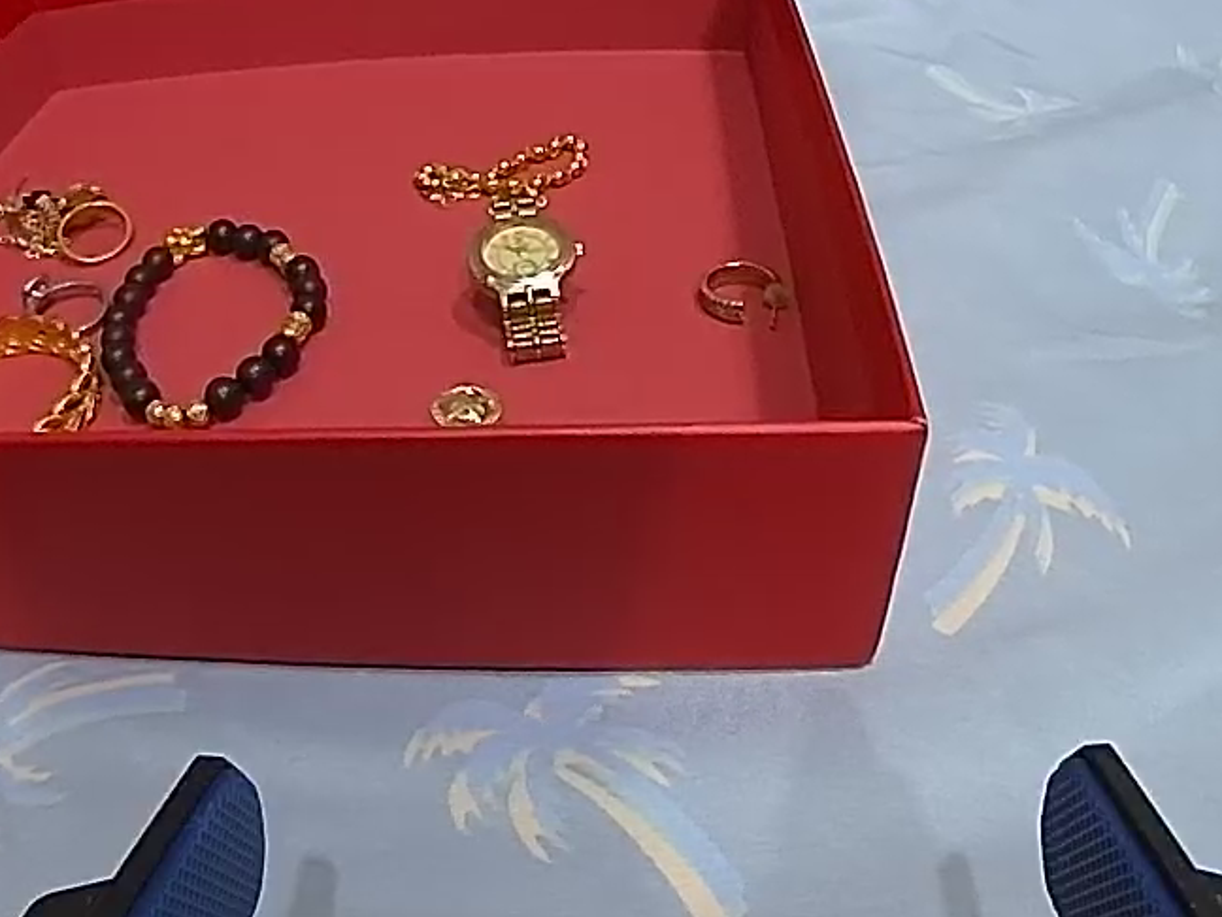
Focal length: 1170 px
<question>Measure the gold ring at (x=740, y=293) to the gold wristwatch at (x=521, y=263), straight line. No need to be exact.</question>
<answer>5 cm</answer>
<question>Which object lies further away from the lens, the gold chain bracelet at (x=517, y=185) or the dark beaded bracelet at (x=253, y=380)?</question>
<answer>The gold chain bracelet</answer>
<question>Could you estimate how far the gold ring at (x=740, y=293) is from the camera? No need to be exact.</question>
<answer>25 cm</answer>
